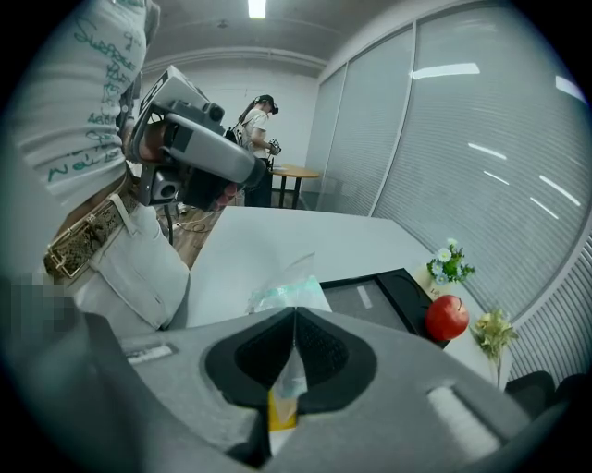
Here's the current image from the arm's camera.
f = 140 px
<question>Depth of the white bench at (278, 236) from the viewer?
A. 0.47 metres
B. 0.98 metres</question>
<answer>A</answer>
<question>Calculate the distance from the white bench at (278, 236) to the black box at (407, 293).
A. 0.40 metres
B. 0.22 metres</question>
<answer>A</answer>
<question>How much distance separates the camera from the black box at (407, 293)?
A. 0.15 metres
B. 0.25 metres
C. 0.09 metres
D. 0.05 metres</question>
<answer>B</answer>
<question>What distance is there between the point at (291, 109) and the point at (199, 240)?
A. 1.59 metres
B. 2.68 metres</question>
<answer>B</answer>
